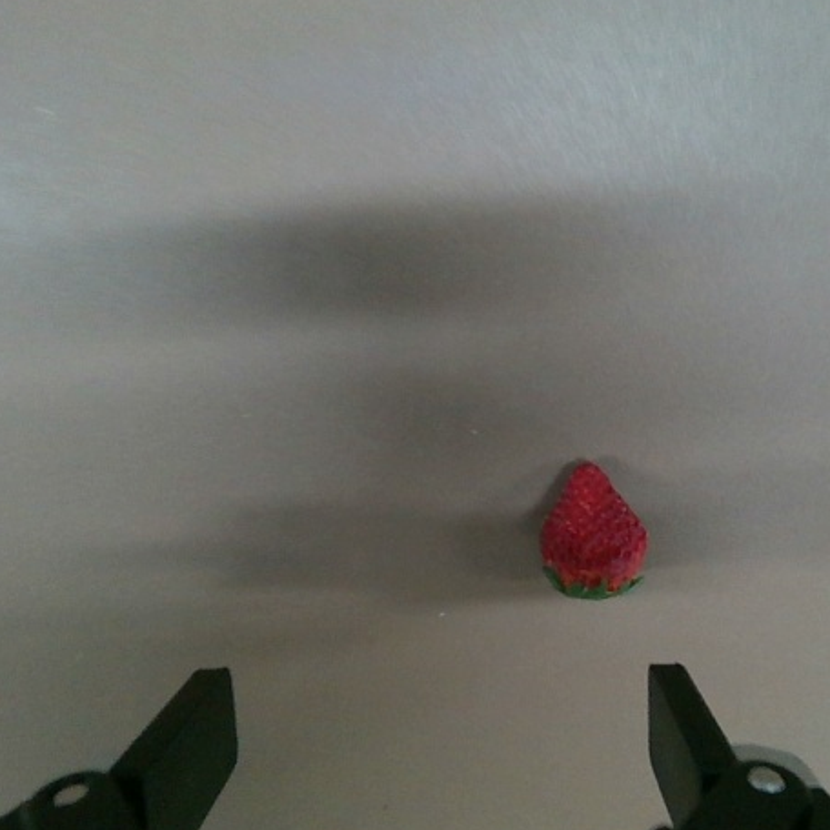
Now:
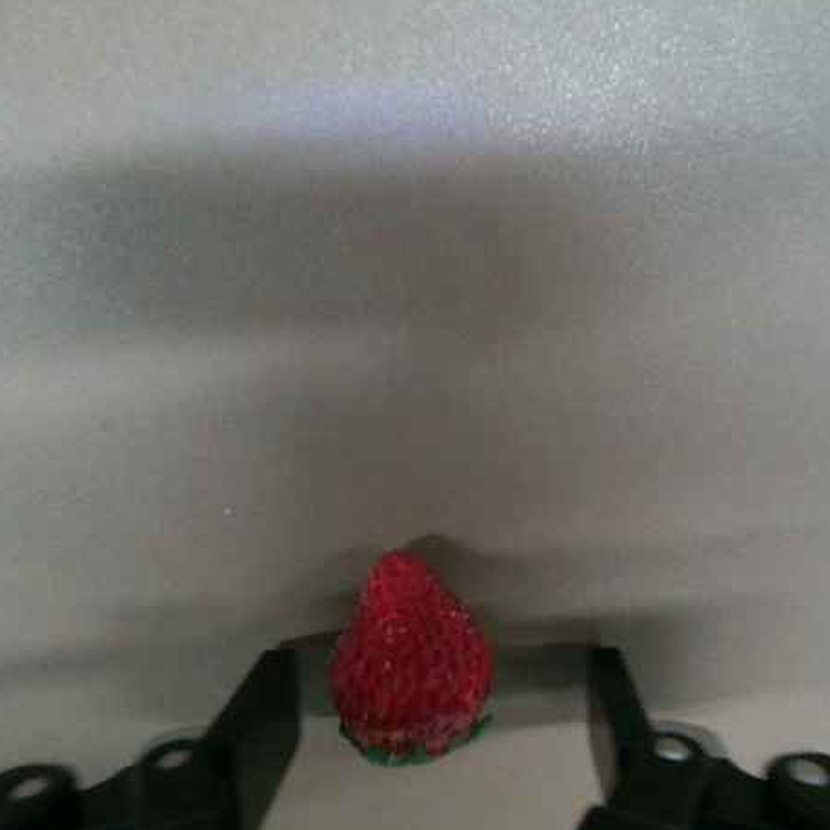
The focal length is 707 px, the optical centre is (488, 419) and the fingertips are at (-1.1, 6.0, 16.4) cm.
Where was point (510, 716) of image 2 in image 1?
[655, 579]
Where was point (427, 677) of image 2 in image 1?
[613, 538]
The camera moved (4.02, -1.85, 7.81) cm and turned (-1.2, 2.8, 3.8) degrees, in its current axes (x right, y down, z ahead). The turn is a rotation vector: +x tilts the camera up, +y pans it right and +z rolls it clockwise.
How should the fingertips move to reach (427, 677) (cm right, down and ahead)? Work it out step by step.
Match in image 1: (613, 538)
Lens distortion: small
With the camera's turn undone = (613, 538) rotated by (1.2, -2.8, -3.8) degrees = (584, 515)
Shift in y = 515 - 677 = -162 px
Pixels from centre = 515 - 419 = 96 px
Depth = (focal length * move down - pixels from centre * move ahead) / shift = (707 * (-1.85) - 96 * 7.81) / (-162) = (-1307.95 - 749.76) / (-162) = -2057.71 / (-162) = 12.7 cm
Right of the camera = (x - centre x) * depth / focal length = (427 - 488) * 12.7 / 707 = -1.1 cm
Down from the camera = (y - centre y) * depth / focal length = (677 - 419) * 12.7 / 707 = 4.6 cm
Offset = (right, down, depth) - fingertips = (-1.1, 4.6, 12.7) - (-1.1, 6.0, 16.4) = (0.0, -1.4, -3.7) cm
Between the fingers? maybe
